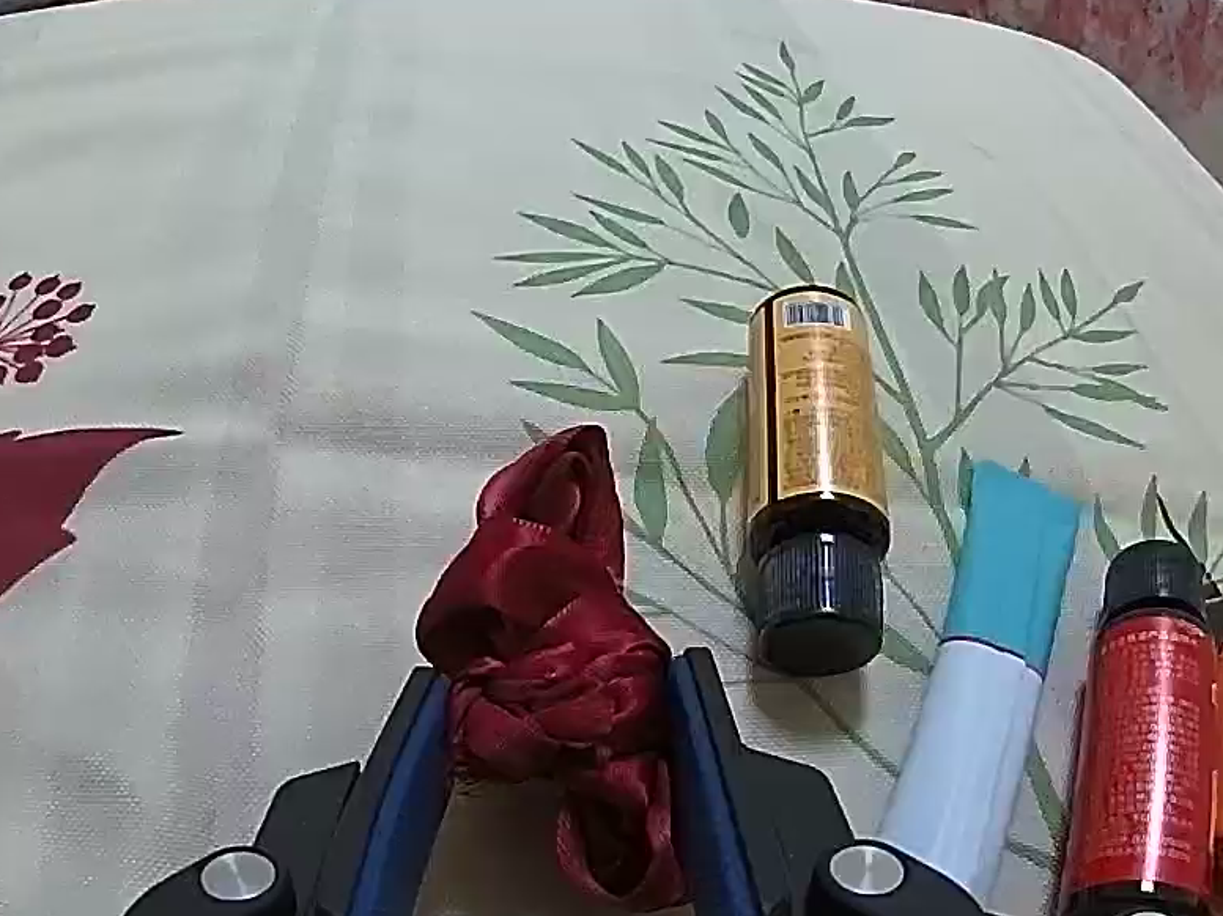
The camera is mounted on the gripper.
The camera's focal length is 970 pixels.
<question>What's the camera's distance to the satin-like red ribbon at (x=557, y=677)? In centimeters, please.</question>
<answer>11.3 cm</answer>
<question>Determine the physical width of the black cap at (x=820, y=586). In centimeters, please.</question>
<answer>2.0 cm</answer>
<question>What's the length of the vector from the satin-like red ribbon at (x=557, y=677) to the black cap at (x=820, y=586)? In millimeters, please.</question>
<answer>48 mm</answer>
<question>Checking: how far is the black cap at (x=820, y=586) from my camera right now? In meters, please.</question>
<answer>0.139 m</answer>
